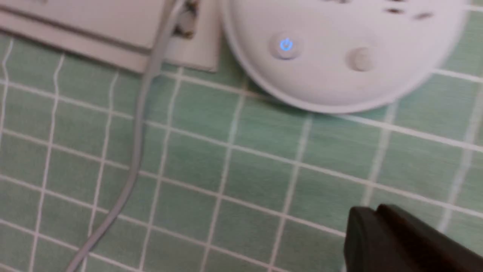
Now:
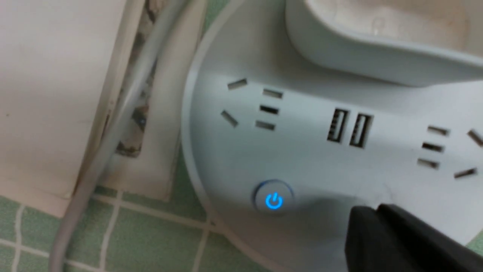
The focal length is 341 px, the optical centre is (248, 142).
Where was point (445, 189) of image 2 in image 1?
[409, 27]
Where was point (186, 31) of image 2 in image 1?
out of view
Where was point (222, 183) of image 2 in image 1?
[251, 37]
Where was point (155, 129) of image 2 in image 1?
[204, 16]
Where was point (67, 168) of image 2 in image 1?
[149, 28]
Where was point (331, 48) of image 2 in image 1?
out of view
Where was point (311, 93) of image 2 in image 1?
out of view
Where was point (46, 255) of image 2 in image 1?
[130, 118]
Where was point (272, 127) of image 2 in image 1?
out of view
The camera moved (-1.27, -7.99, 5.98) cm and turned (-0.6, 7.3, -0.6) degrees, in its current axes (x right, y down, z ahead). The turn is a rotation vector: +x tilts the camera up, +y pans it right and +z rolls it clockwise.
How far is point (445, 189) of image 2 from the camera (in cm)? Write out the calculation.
Match in image 1: (409, 27)
Lens distortion: small
Corrected for the turn = (409, 27) rotated by (0.6, -7.3, 0.6) degrees = (360, 30)
Parallax in y = 30 − 189 = -159 px
Pixels from centre = 30 − 142 = -112 px
Depth = (focal length × move down − pixels from centre × move ahead) ÷ parallax = (341 × (-7.99) − (-112) × 5.98) ÷ (-159) = (-2724.59 − (-669.76)) ÷ (-159) = -2054.83 ÷ (-159) = 12.9 cm
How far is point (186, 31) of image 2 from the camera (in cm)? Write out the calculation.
Match in image 1: out of view, so can't triangulate
Depth ≈ 15.4 cm
